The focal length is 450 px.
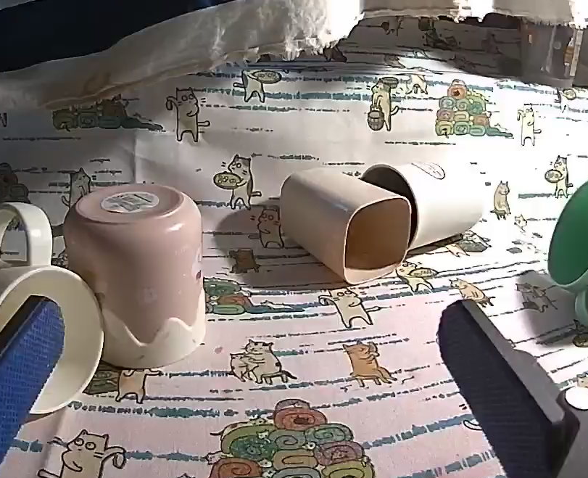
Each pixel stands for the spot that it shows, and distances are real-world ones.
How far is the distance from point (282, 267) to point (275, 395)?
0.491 ft

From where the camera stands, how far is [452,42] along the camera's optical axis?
577mm

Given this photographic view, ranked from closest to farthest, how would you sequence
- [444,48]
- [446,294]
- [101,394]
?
[101,394] < [446,294] < [444,48]

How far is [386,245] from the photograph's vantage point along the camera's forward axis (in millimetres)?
379

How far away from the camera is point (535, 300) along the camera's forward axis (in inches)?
12.78

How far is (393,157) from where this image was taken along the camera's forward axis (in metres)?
0.458

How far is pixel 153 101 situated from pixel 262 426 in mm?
313

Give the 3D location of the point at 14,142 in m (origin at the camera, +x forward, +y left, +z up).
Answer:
(0.371, 0.275, 0.088)

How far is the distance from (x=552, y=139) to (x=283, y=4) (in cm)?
38.7

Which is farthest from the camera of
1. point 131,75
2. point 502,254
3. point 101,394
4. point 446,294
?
point 502,254

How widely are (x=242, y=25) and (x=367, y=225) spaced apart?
7.78 inches

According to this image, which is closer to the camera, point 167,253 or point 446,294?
point 167,253

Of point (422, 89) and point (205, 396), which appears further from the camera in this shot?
point (422, 89)

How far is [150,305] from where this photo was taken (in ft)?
0.767

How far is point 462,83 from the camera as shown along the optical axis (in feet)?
1.467

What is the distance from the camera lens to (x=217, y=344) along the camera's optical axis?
0.279 metres

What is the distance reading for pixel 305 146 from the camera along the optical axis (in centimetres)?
43.4

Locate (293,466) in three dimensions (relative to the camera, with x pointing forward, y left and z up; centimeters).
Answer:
(19.6, -0.2, -11.0)

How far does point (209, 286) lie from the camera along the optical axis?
13.44 inches

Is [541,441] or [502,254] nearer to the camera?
[541,441]

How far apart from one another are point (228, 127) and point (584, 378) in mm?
369

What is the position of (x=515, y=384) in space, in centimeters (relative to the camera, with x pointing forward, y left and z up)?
(7.5, -4.3, -2.9)

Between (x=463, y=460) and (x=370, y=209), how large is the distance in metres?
0.233
